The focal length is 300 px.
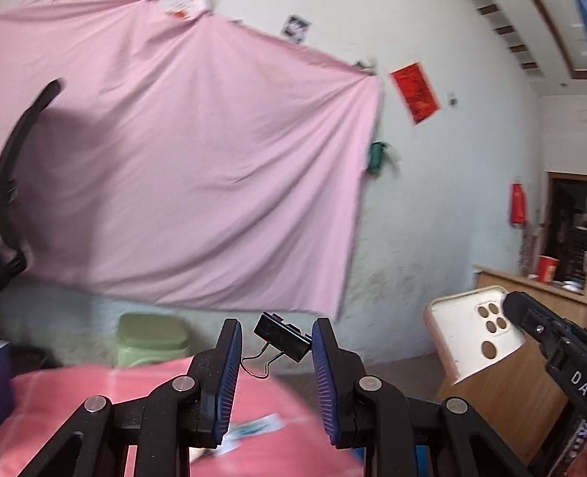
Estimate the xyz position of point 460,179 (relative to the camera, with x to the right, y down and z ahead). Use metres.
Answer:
(1.119, -0.401, 1.724)

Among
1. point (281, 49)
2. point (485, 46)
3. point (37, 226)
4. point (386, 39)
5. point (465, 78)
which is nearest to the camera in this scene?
point (37, 226)

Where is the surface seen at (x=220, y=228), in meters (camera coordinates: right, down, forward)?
(-0.254, -0.037, 1.017)

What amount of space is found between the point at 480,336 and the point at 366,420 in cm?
12.6

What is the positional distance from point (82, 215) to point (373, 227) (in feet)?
4.07

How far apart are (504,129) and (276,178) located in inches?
91.52

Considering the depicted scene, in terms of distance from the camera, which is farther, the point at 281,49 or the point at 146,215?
the point at 281,49

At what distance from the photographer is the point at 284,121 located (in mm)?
1096

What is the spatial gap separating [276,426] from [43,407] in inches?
9.76

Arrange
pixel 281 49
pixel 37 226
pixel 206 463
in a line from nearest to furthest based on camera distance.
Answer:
pixel 206 463, pixel 37 226, pixel 281 49

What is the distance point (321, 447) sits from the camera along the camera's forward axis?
23.9 centimetres

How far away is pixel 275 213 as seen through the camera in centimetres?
111.0

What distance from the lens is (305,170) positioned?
45.08 inches

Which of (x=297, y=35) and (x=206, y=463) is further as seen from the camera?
(x=297, y=35)

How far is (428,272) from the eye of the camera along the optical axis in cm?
166.2

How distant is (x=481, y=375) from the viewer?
62.2 centimetres

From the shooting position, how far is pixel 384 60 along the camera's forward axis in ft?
4.38

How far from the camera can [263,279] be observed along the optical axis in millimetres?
1135

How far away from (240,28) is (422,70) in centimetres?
114.5

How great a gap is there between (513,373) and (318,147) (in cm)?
103.9

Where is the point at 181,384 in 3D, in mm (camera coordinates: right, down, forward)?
(-30, 39, 69)

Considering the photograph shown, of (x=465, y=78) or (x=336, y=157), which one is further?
(x=465, y=78)

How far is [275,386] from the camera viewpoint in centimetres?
35.1
